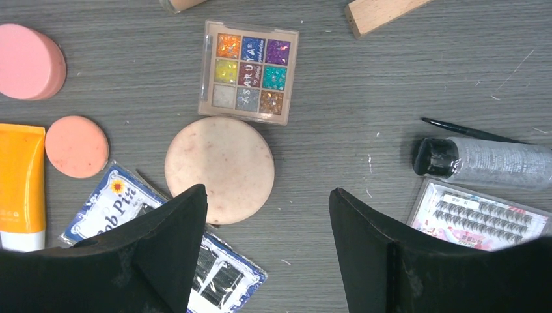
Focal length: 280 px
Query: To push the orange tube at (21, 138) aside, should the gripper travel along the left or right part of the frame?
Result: Left
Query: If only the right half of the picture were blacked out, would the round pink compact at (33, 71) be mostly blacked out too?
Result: No
